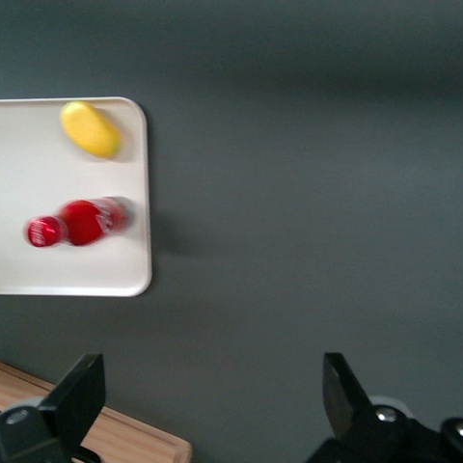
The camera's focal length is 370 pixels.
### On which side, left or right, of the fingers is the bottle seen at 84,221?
left

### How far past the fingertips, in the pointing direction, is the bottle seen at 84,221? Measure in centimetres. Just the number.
23.3

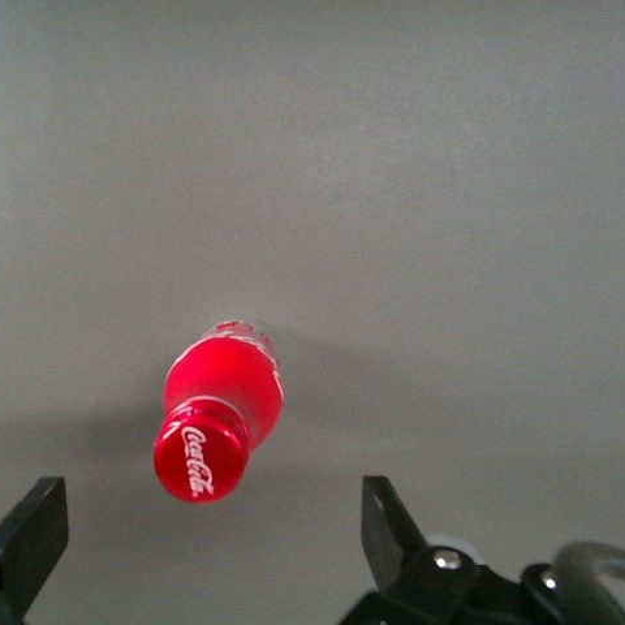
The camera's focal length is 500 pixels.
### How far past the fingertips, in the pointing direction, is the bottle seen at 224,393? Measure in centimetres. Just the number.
0.7

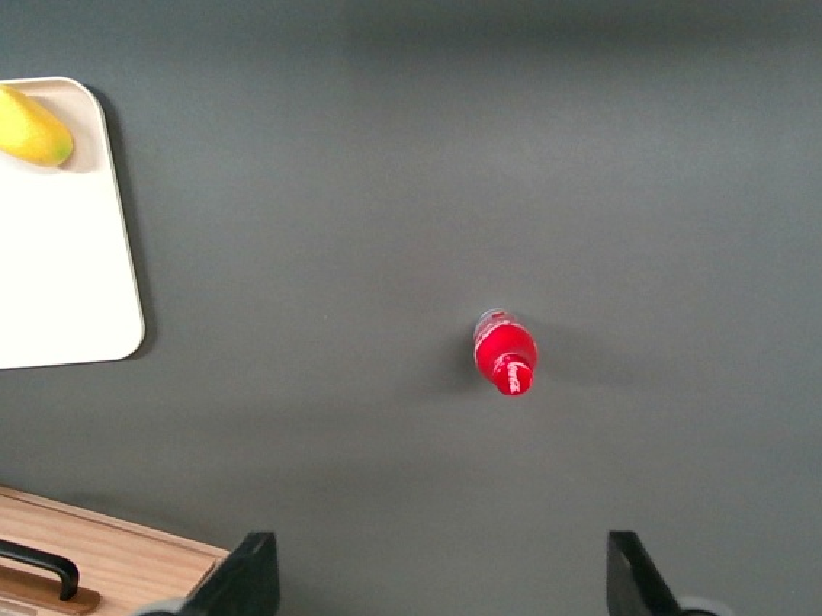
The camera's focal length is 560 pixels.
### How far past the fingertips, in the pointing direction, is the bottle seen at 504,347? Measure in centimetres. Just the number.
26.5

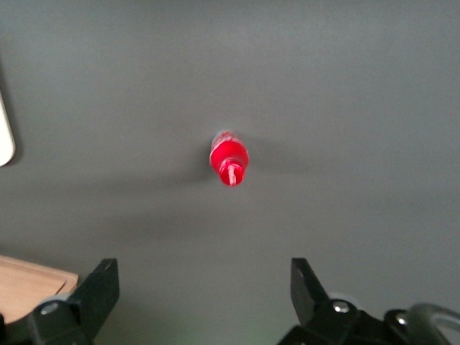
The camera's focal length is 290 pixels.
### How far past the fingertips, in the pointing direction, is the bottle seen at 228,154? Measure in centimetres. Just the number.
19.1

